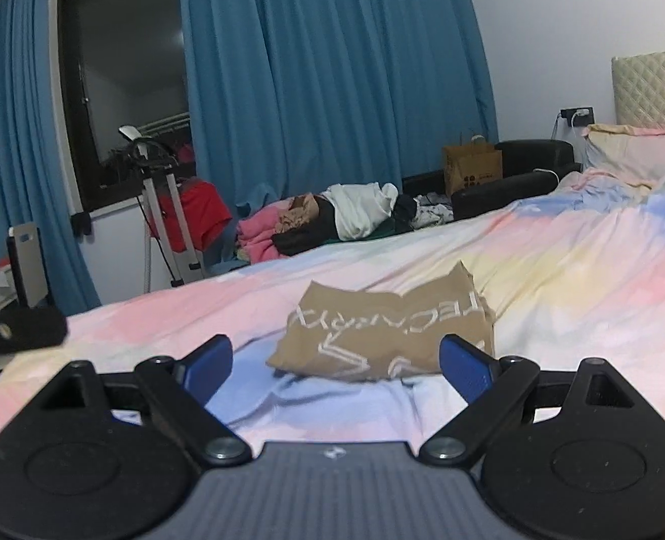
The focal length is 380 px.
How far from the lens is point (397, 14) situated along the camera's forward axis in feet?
5.232

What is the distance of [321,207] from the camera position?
1416mm

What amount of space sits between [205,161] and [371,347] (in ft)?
4.804

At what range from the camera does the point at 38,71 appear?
128.0cm

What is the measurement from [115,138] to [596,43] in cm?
234.3

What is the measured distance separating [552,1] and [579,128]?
0.580 m

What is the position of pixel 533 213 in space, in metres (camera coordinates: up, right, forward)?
(0.132, 0.488, 0.813)

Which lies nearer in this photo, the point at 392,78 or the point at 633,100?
the point at 633,100

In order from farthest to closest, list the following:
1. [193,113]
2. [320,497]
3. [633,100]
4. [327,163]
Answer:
[327,163]
[193,113]
[633,100]
[320,497]

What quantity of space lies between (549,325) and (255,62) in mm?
1672

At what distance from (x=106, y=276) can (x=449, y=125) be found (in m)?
1.978

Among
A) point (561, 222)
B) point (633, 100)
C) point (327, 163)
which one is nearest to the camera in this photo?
point (561, 222)

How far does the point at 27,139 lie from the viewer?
4.448 ft

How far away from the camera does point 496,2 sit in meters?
1.431

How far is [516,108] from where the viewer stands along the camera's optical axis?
1.656 meters

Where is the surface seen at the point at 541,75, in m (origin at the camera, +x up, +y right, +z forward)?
(0.889, 0.969, 1.372)

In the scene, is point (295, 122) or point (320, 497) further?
point (295, 122)

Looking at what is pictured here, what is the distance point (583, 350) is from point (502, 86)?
1830 mm

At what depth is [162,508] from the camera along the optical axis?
0.042 meters

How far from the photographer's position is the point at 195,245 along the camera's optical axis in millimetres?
1456

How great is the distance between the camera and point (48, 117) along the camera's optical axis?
1375mm

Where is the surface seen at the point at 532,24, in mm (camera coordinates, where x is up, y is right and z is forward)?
(1119, 922, 1273)
